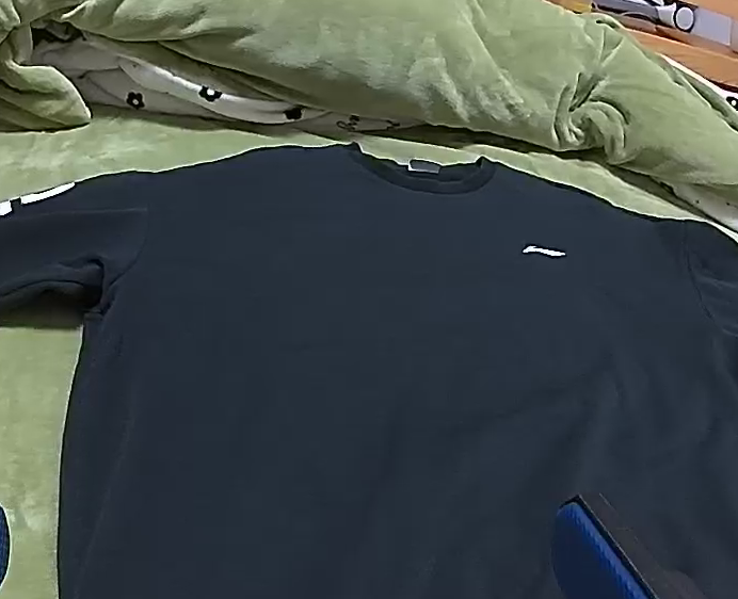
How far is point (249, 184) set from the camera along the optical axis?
65.0 cm

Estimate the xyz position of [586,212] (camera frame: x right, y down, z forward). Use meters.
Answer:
(0.249, -0.098, 0.716)

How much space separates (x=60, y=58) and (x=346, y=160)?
408 millimetres

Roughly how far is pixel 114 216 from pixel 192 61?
0.885 feet

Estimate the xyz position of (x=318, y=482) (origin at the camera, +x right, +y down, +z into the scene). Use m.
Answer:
(-0.029, 0.108, 0.378)

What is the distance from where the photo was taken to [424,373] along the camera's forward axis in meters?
0.473

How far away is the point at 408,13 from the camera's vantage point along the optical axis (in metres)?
0.735

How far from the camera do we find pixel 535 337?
529mm

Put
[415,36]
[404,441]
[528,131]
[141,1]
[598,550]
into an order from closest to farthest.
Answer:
[598,550] < [404,441] < [141,1] < [415,36] < [528,131]

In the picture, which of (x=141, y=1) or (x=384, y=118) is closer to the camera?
(x=141, y=1)

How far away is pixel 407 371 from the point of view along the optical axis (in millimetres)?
472

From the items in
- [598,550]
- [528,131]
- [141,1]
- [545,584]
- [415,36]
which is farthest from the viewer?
[528,131]

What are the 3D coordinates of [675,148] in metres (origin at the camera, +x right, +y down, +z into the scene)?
(0.406, -0.195, 0.777)

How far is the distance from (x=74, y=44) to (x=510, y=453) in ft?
2.359

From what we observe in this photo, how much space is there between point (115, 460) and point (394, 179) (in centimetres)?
44.6

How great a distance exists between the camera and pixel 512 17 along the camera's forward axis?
0.804 metres

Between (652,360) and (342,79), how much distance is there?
45.5 cm

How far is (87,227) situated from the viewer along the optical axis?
0.534m

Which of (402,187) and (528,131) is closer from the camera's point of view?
(402,187)

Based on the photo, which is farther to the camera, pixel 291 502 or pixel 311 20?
pixel 311 20

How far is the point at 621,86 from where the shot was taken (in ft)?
2.684

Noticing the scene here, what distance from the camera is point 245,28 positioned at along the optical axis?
2.243 feet

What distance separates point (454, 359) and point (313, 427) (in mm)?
132
